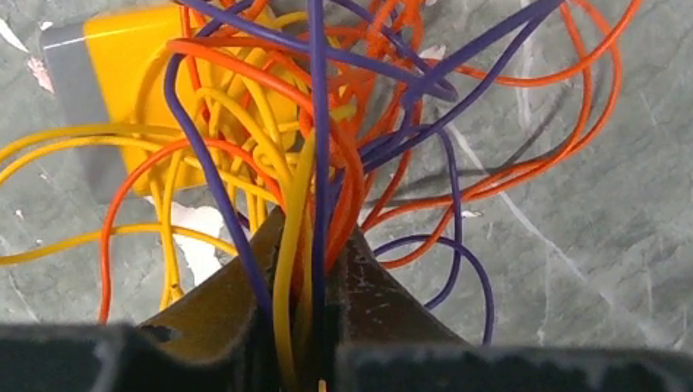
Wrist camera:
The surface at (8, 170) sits 6.4 in from the camera.
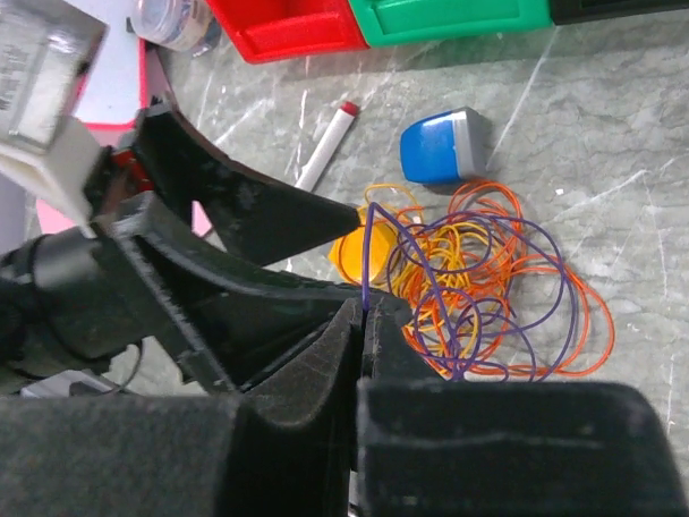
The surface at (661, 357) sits 9.9 in from the camera.
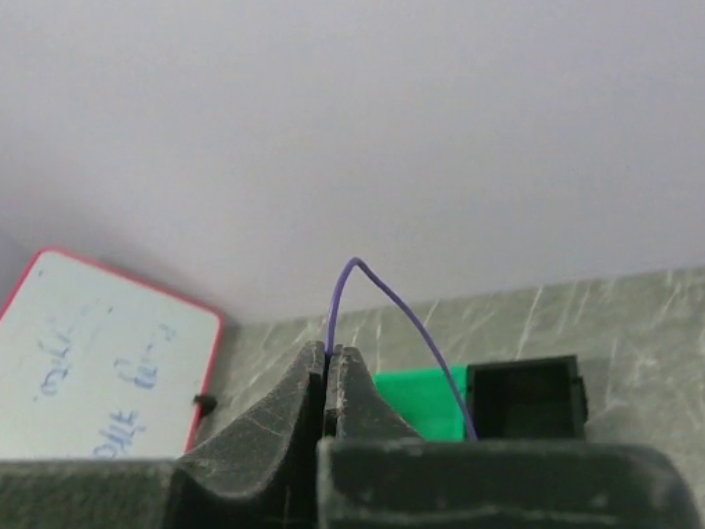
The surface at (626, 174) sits 27.2 in from the camera.
